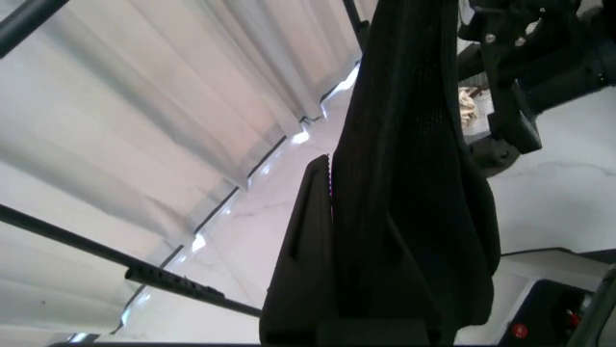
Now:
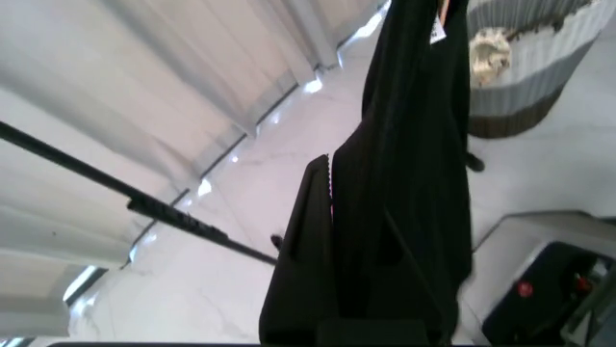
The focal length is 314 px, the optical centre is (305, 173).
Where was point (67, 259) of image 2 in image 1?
[54, 329]
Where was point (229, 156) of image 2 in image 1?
[222, 210]
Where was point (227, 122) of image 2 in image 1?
[219, 177]
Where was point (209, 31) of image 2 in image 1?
[199, 94]
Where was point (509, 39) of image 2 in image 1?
[472, 95]
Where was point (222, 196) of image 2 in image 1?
[217, 249]
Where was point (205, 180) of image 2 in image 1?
[199, 235]
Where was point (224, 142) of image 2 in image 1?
[217, 196]
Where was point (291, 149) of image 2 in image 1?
[282, 200]
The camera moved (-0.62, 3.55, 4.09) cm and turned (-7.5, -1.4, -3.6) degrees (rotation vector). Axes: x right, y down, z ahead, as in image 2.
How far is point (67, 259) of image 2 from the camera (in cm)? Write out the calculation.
In image 1: (54, 329)
Lens distortion: small
With the camera's turn undone = (54, 329) rotated by (7.5, 1.4, 3.6) degrees = (71, 264)
Disparity in y = 264 − 259 = 5 px, too small to triangulate
Estimated depth ≈ 136.6 cm
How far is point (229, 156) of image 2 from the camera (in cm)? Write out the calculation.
In image 1: (222, 210)
Lens distortion: small
With the camera's turn undone = (222, 210) rotated by (7.5, 1.4, 3.6) degrees = (230, 164)
Disparity in y = 164 − 156 = 8 px, too small to triangulate
Estimated depth ≈ 164.9 cm
